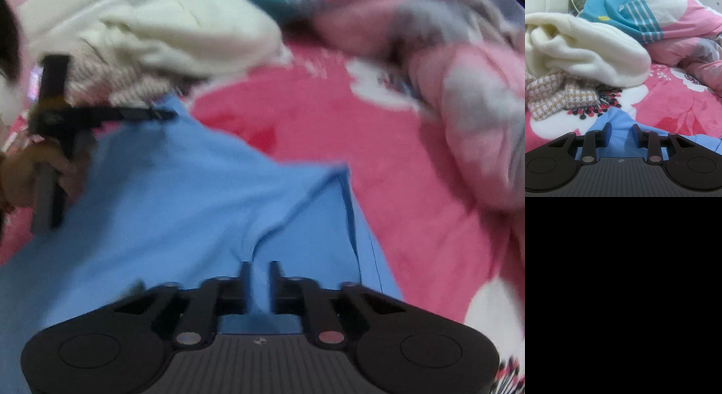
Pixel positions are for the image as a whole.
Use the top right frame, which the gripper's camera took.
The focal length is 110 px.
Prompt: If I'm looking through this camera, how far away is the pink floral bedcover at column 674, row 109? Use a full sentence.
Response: The pink floral bedcover at column 674, row 109 appears at a camera distance of 0.210 m.

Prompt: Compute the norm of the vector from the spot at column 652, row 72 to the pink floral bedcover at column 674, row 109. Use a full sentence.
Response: As the crow flies, the spot at column 652, row 72 to the pink floral bedcover at column 674, row 109 is 0.164 m.

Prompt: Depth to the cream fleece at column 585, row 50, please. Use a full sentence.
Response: The camera is separated from the cream fleece at column 585, row 50 by 0.152 m.

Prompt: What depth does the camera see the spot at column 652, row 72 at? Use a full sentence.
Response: The range from the camera to the spot at column 652, row 72 is 0.337 m.

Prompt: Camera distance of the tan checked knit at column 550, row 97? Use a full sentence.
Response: The tan checked knit at column 550, row 97 lies at roughly 0.163 m from the camera.

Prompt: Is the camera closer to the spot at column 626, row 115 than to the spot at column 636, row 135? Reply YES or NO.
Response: NO

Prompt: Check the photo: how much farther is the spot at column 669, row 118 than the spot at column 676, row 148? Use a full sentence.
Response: The difference in camera distance, the spot at column 669, row 118 minus the spot at column 676, row 148, is 0.120 m.

